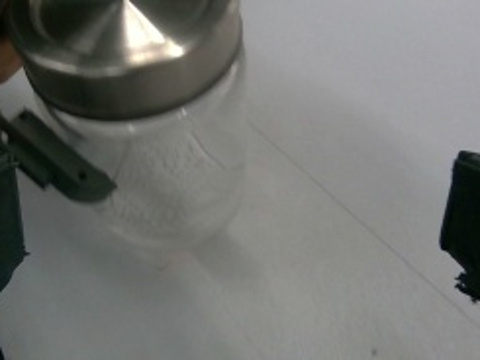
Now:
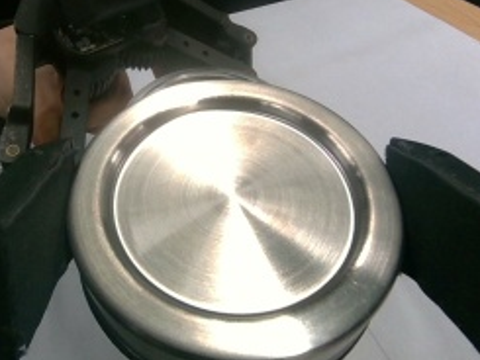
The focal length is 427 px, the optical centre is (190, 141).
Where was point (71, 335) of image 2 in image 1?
[33, 261]
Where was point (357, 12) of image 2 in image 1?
out of view
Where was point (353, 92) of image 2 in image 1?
out of view
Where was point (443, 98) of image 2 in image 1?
out of view
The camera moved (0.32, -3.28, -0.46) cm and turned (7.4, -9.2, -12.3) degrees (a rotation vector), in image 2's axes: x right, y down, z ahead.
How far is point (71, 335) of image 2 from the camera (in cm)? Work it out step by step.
In image 1: (33, 261)
Lens distortion: small
Corrected for the turn = (33, 261) rotated by (-7.4, 9.2, 12.3) degrees = (75, 286)
Disparity in y = 286 - 335 = -49 px
Pixels from centre = 286 - 141 = 145 px
Depth = (focal length * move down - pixels from centre * move ahead) / disparity = (427 * (-3.28) - 145 * (-0.46)) / (-49) = (-1400.56 - (-66.7)) / (-49) = -1333.86 / (-49) = 27.2 cm
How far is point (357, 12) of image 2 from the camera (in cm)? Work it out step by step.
In image 1: out of view, so can't triangulate
Depth by eye ~ 52.5 cm
